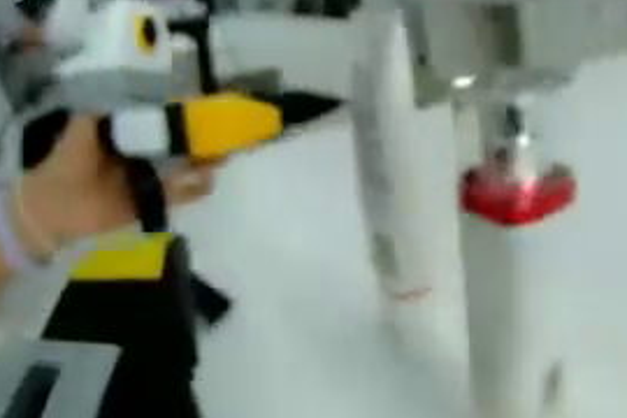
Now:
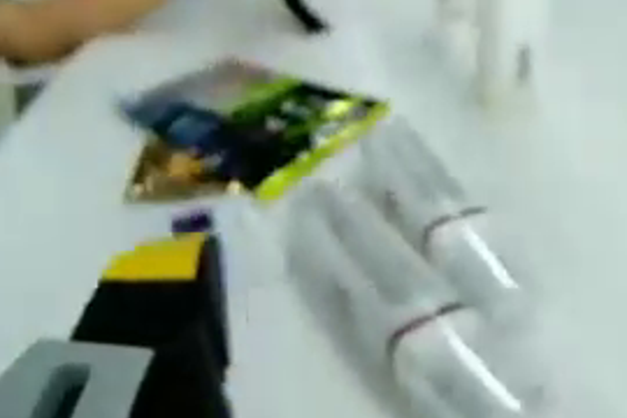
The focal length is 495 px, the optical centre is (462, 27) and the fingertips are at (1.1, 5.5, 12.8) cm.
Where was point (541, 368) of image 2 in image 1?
out of view
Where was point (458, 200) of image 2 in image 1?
out of view
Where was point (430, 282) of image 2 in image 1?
out of view
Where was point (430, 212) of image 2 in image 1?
out of view
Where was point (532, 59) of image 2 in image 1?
[562, 372]
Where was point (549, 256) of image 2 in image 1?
out of view
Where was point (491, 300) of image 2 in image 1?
out of view
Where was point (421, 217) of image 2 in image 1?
out of view
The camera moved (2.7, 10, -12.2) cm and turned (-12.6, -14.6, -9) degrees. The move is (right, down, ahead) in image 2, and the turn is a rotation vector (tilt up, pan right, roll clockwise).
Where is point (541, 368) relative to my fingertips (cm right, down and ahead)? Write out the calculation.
Match in image 1: out of view, so can't triangulate
Depth ≈ 13.7 cm
Right of the camera ≈ 2.7 cm
Down from the camera ≈ 11.5 cm
From the fingertips = (right, down, depth) - fingertips = (2.7, 11.5, 13.7) - (1.1, 5.5, 12.8) = (1.6, 6.0, 0.9) cm
Would closing now pinch that exact spot? no
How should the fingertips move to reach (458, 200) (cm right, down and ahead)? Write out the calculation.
Match in image 1: out of view, so can't triangulate
Depth ≈ 18.4 cm
Right of the camera ≈ -0.2 cm
Down from the camera ≈ 6.7 cm
From the fingertips = (right, down, depth) - fingertips = (-0.2, 6.7, 18.4) - (1.1, 5.5, 12.8) = (-1.3, 1.2, 5.6) cm
Would closing now pinch that exact spot? no
